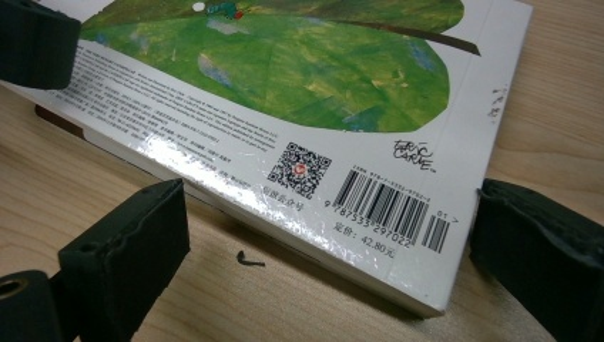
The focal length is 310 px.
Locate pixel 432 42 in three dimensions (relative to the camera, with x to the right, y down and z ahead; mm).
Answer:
(49, -48, 115)

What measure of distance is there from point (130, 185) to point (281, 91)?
0.07 m

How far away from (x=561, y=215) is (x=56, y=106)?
14.8 cm

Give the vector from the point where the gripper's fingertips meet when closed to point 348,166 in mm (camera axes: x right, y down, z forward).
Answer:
(5, -8, -20)

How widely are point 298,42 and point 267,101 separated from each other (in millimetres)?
30

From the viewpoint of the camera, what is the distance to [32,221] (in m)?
0.12

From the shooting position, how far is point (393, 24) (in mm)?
119

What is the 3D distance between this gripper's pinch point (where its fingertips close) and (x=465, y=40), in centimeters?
7.7

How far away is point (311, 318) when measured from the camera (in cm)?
9.1

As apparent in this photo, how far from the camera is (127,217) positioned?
0.210ft

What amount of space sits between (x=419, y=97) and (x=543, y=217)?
53 millimetres

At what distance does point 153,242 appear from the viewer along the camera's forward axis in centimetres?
6.7

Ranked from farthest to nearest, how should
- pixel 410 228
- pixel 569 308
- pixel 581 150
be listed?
pixel 581 150 > pixel 410 228 > pixel 569 308

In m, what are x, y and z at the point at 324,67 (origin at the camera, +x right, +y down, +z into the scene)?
(0.008, -0.037, 0.110)

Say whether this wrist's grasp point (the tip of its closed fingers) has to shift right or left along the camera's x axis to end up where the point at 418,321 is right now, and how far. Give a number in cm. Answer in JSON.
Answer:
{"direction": "right", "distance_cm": 2.5}

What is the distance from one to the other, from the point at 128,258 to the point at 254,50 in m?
0.08

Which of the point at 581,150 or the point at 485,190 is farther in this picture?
the point at 581,150

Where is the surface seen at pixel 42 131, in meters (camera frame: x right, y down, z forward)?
(-0.116, -0.017, 0.137)

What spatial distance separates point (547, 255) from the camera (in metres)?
0.06

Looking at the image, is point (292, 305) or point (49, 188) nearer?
point (292, 305)

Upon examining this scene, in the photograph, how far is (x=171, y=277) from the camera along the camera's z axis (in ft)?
0.25

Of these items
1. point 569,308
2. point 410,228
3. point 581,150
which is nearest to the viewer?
point 569,308

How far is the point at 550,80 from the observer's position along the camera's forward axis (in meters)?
0.13

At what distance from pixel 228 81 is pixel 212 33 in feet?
0.08

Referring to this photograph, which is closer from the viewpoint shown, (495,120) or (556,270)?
(556,270)

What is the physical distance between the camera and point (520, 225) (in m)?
0.07

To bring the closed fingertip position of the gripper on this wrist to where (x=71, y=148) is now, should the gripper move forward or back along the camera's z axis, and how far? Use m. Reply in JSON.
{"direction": "forward", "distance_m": 0.018}
